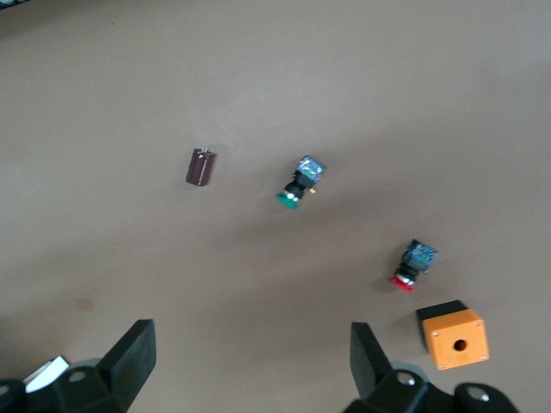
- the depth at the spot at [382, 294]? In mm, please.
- 552 mm.
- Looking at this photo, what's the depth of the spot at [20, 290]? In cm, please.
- 56.1 cm.
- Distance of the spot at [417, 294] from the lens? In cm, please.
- 55.1 cm.
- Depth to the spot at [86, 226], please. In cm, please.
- 53.6 cm.
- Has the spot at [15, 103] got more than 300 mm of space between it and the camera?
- Yes.
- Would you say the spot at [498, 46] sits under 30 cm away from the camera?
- No.
